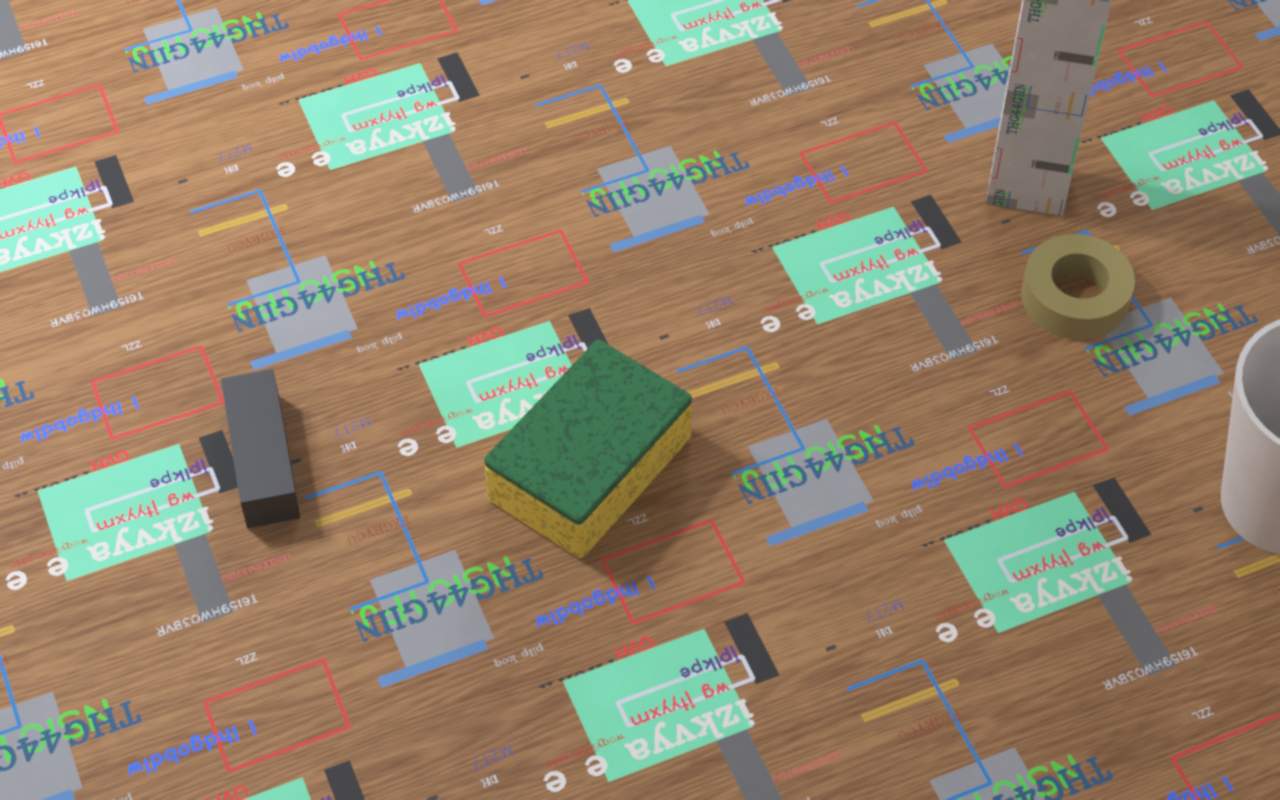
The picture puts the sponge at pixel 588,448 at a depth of 1.19 m.
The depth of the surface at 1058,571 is 1.19 m.
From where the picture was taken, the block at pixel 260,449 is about 1.21 m away.
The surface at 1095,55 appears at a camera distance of 1.23 m.
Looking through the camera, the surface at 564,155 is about 1.36 m away.
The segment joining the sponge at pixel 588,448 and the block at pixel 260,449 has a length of 0.17 m.
